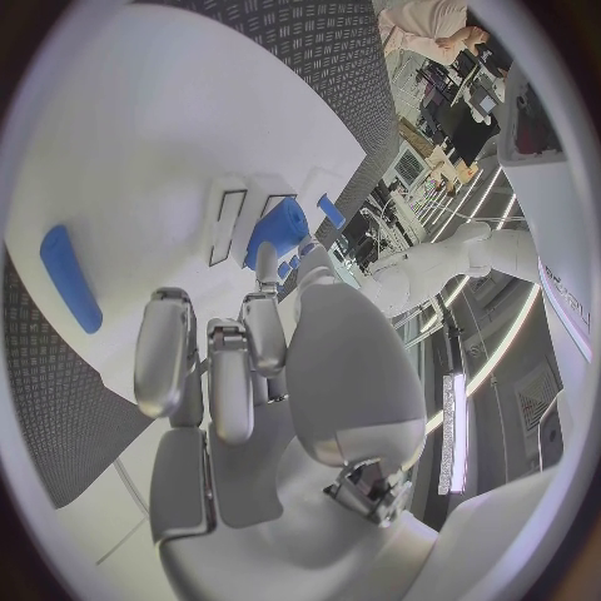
Input: What's the range from the camera to the point at (271, 228)?
Output: ~124 mm
Input: Measure the straight-line distance from the point at (271, 228) to the point at (257, 162).
Output: ~41 mm
Input: Guess how far the point at (298, 164) is from the lens.
Output: ~140 mm
Input: How far does the camera sit from the point at (301, 135)?
Output: ~113 mm
Input: I'd like the distance from the camera to the point at (217, 249).
Output: ~120 mm
Input: What is the direct line distance between the point at (263, 145) and the point at (298, 164)?
Output: ~53 mm
Input: Depth estimate for the point at (328, 120), please.
Output: ~121 mm
Input: Work out how far the point at (328, 120) is from the point at (301, 135).
Output: ~38 mm
